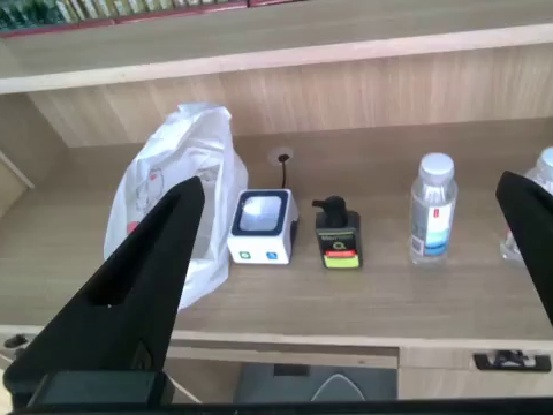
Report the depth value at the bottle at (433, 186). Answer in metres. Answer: 0.443 m
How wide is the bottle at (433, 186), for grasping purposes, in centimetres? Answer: 5.1 cm
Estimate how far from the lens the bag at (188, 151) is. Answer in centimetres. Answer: 72.4 cm
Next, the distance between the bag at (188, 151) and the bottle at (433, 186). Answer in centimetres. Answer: 48.8 cm
